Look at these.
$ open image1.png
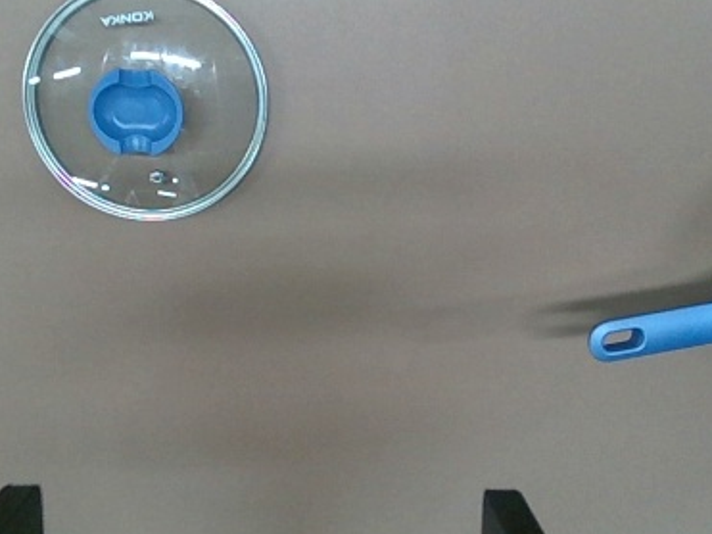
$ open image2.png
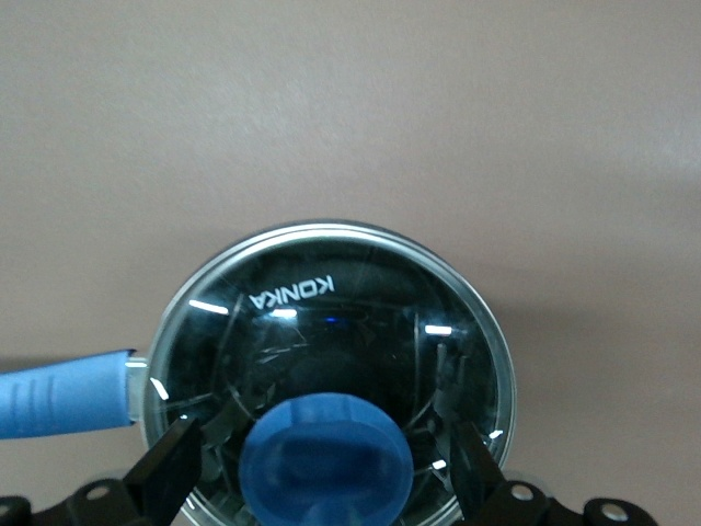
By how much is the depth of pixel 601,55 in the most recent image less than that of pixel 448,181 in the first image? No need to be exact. 31 cm
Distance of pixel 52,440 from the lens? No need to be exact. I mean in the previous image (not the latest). About 60 cm
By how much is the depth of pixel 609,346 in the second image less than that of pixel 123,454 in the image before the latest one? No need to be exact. 33 cm
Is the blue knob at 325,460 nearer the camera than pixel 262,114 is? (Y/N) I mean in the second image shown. Y
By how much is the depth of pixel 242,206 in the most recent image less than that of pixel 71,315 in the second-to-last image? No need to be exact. 30 cm
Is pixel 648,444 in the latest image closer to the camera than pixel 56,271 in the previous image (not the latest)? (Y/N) Y
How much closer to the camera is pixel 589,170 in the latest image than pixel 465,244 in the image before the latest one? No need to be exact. 31 cm
